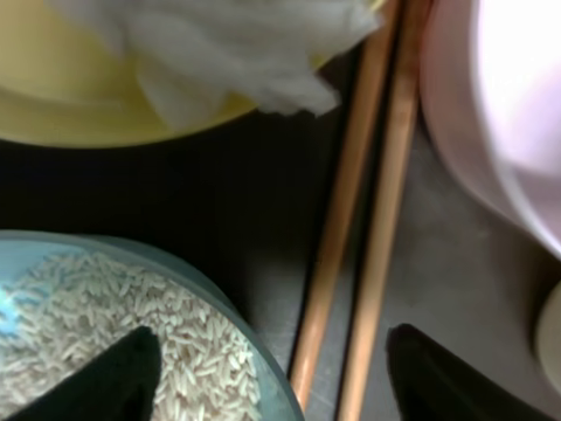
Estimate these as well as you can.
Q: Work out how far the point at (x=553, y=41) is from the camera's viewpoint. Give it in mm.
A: 125 mm
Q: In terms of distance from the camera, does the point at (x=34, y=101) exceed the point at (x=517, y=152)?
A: no
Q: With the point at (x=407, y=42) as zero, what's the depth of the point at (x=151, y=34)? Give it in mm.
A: -28 mm
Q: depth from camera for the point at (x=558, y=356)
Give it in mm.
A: 130 mm
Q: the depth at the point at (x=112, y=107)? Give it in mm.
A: 105 mm
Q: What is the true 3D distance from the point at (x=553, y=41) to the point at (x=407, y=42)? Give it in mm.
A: 51 mm
